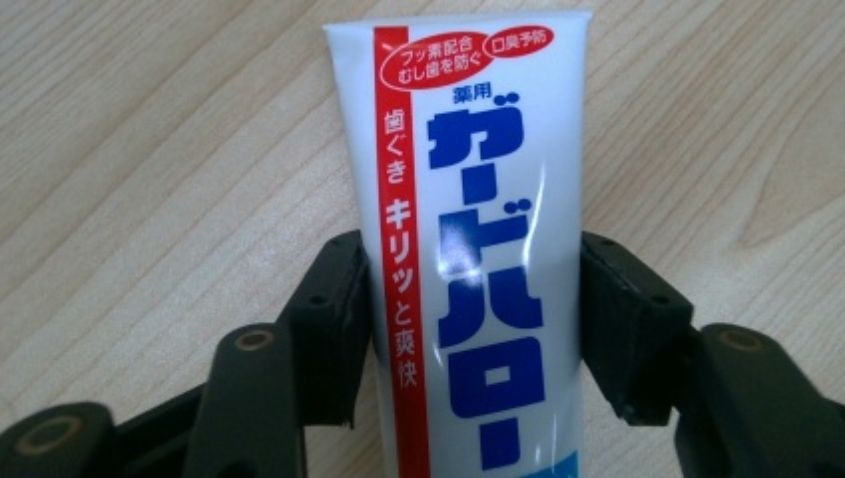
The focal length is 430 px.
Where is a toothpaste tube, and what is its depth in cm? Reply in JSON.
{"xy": [461, 84], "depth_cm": 9.1}
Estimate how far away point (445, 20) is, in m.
0.10
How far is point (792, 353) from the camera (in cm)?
11.4
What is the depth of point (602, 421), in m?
0.11
